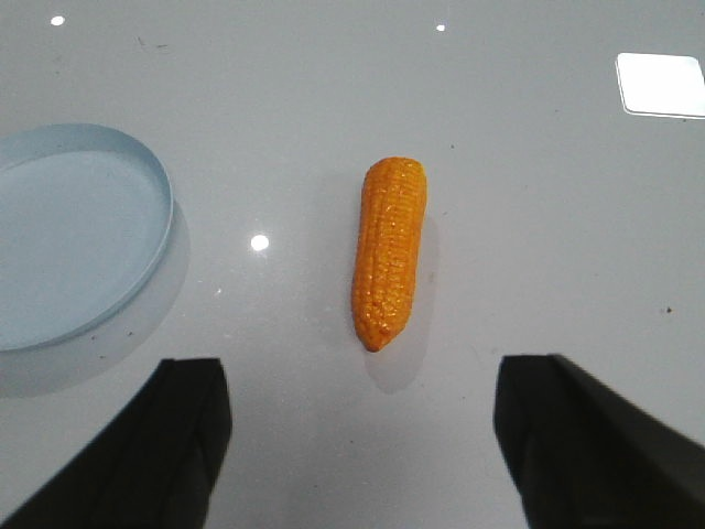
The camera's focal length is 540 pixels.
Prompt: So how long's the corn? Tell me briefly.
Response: The estimated length of the corn is 12.9 centimetres.

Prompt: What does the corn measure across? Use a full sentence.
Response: The real-world width of the corn is close to 3.7 centimetres.

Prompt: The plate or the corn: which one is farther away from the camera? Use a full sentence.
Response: Of the plate and the corn, the one with the larger depth is the plate.

